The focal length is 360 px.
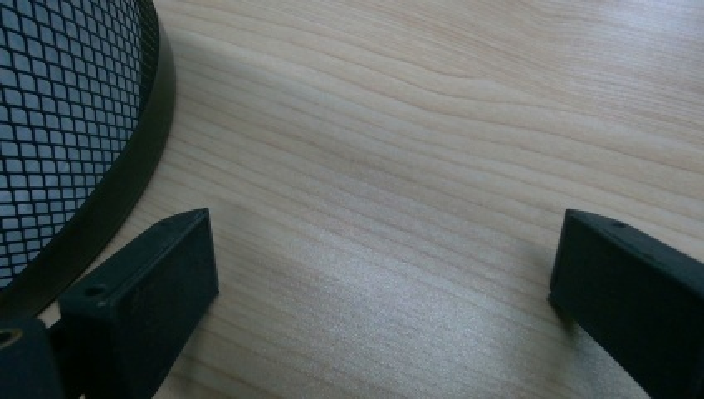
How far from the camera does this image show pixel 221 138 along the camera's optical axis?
0.122 metres

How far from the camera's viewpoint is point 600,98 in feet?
0.426

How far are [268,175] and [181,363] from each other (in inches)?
2.28

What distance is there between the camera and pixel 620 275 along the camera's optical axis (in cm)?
6.8

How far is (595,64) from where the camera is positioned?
0.137m

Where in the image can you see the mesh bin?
[57, 125]

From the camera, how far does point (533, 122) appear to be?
12.6 centimetres

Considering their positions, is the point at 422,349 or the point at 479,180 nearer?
the point at 422,349

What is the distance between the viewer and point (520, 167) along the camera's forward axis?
0.118m

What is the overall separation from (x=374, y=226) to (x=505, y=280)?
4.0cm

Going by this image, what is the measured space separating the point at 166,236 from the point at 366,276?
5.4 centimetres

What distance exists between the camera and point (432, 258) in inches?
4.14

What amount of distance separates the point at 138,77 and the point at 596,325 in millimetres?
130

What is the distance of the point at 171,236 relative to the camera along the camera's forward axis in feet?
0.227

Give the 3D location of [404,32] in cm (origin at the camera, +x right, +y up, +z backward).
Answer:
(2.1, 6.6, -14.4)

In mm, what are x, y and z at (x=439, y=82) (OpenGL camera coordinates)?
(32, 43, -133)

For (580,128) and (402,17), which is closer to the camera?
(580,128)

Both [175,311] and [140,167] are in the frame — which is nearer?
[175,311]
